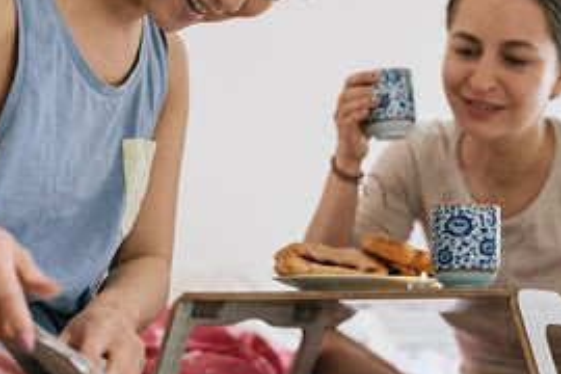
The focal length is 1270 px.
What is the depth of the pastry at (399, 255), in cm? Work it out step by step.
Endpoints: (359, 246), (431, 267)
Real span ≈ 8.7 cm
Span in the image = sqrt((431 - 359)^2 + (267 - 246)^2) = 75 px
Depth = focal length * real span / span in the image = 1270 * 8.7 / 75 = 147.3 cm
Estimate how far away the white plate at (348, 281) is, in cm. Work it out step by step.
Endpoints: (279, 282), (436, 280)
Real span ≈ 17.1 cm
Span in the image = sqrt((436 - 279)^2 + (282 - 280)^2) = 157 px
Depth = focal length * real span / span in the image = 1270 * 17.1 / 157 = 138.3 cm
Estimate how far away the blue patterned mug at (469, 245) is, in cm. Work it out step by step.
Endpoints: (465, 202), (465, 288)
Real span ≈ 9.3 cm
Span in the image = 288 - 202 = 86 px
Depth = focal length * real span / span in the image = 1270 * 9.3 / 86 = 137.3 cm
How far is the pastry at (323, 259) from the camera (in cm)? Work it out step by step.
Endpoints: (273, 266), (384, 266)
Real span ≈ 12.6 cm
Span in the image = 384 - 273 = 111 px
Depth = focal length * real span / span in the image = 1270 * 12.6 / 111 = 144.2 cm
